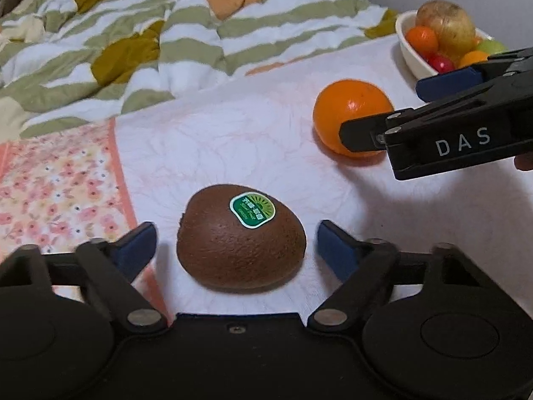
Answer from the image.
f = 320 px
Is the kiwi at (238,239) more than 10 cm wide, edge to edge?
No
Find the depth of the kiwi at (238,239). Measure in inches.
5.3 in
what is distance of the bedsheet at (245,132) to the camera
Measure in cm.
22.6 cm
